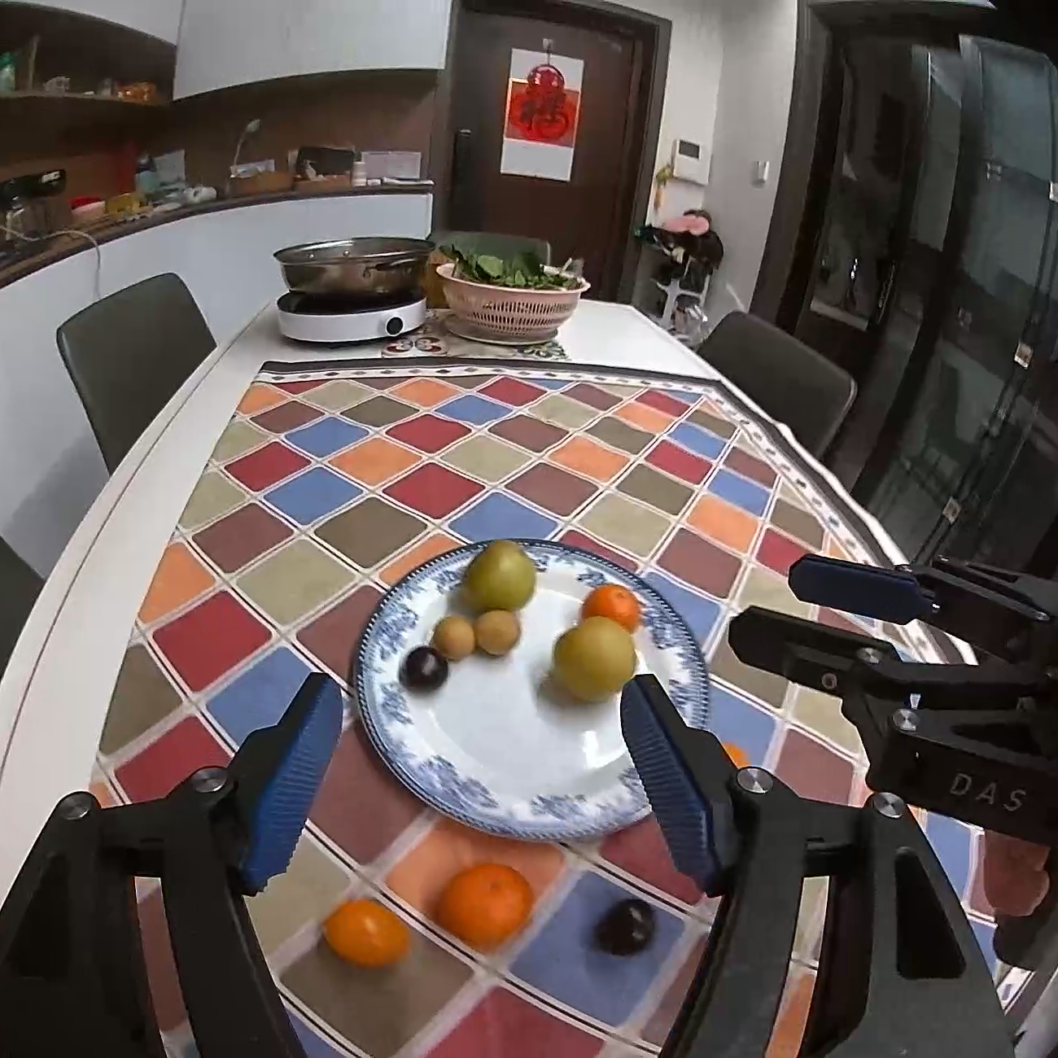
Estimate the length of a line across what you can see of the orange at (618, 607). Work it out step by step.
Real size ≈ 3.9 cm
Endpoints: (585, 598), (642, 614)
Size in the image = √((642 − 585)² + (614 − 598)²) = 59 px
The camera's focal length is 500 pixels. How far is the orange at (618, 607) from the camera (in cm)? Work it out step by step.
Depth = focal length × real size ÷ size in the image = 500 × 3.9 ÷ 59 = 33.1 cm
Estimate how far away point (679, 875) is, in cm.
21.2
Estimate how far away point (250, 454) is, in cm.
47.1
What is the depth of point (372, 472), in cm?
45.8
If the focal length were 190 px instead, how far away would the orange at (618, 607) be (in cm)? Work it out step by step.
Depth = focal length × real size ÷ size in the image = 190 × 3.9 ÷ 59 = 12.6 cm
